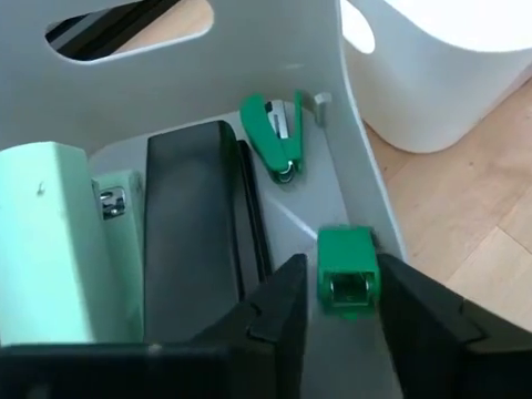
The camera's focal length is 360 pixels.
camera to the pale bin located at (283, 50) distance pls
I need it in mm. 140 millimeters
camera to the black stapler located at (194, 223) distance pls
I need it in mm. 112 millimeters
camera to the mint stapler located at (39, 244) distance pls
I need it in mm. 105 millimeters
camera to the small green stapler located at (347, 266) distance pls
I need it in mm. 99 millimeters
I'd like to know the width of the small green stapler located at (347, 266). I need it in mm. 17 millimeters
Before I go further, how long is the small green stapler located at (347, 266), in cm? 2.8 centimeters
